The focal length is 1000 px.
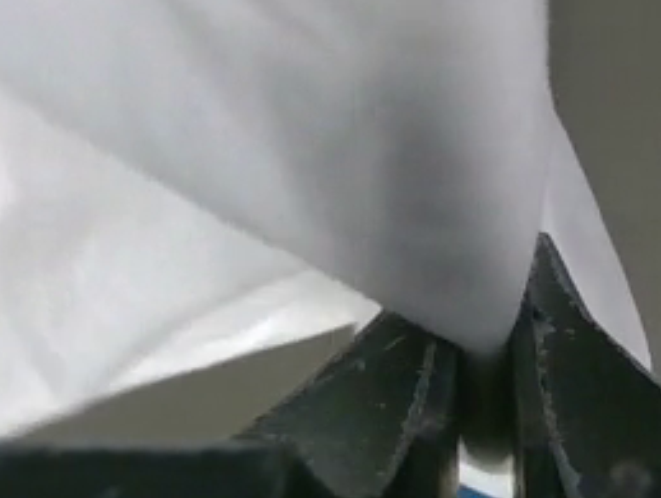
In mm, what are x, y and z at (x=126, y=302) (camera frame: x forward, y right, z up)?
(294, -54, -14)

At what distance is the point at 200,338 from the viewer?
0.292 metres

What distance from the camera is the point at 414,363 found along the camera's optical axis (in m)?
0.095

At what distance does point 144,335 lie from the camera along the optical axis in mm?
295

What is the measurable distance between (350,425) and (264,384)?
29.0cm

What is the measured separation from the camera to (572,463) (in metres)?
0.069

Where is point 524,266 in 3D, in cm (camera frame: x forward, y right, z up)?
(12.4, 2.4, -0.2)

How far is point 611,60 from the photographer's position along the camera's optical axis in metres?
0.354

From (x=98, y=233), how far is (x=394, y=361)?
0.682 ft

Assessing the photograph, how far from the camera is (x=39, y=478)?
0.120 ft

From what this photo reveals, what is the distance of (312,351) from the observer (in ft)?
1.200

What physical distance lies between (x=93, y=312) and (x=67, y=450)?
266mm

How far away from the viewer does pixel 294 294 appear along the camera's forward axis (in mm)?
281

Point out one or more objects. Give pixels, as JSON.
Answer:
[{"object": "white t-shirt", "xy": [136, 83]}]
